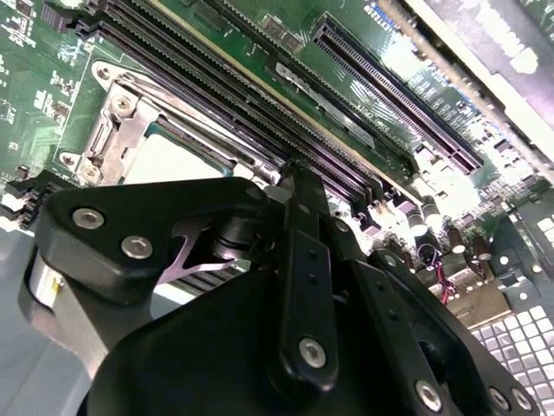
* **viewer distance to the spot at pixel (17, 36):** 0.135 m
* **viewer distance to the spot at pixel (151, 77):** 0.140 m
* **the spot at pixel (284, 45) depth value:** 0.129 m
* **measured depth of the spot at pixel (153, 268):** 0.072 m
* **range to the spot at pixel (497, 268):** 0.180 m
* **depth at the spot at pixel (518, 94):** 0.064 m
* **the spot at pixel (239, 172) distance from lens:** 0.162 m
